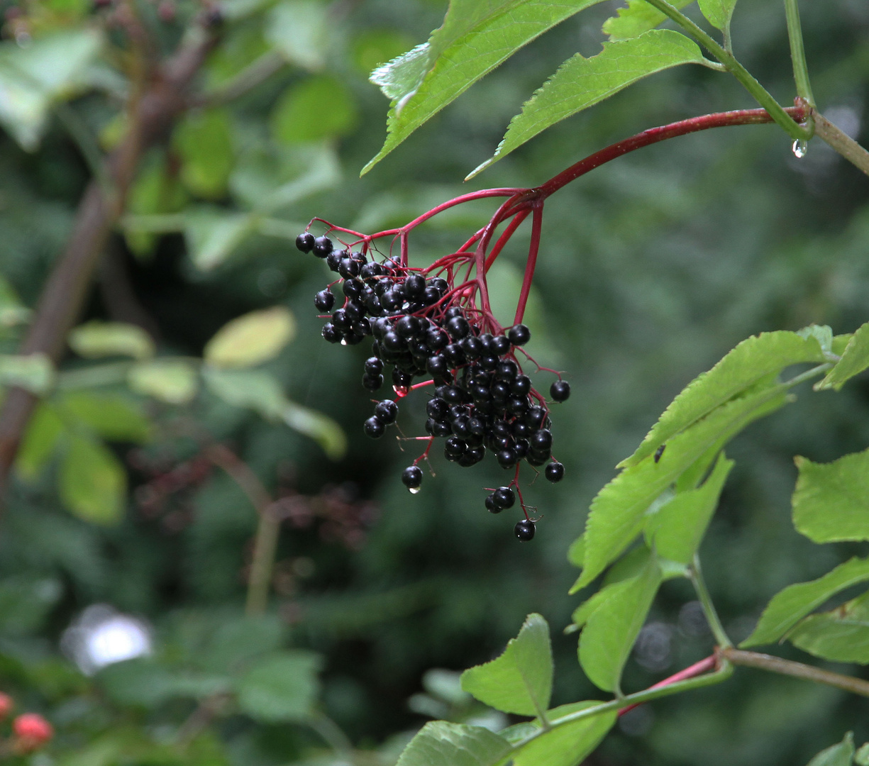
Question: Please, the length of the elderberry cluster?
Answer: About 10.0 cm.

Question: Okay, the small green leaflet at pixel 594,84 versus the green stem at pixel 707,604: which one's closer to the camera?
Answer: The small green leaflet is closer to the camera.

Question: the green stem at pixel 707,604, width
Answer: 0.3 cm wide.

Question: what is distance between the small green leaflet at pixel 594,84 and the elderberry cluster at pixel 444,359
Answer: approx 8.5 cm

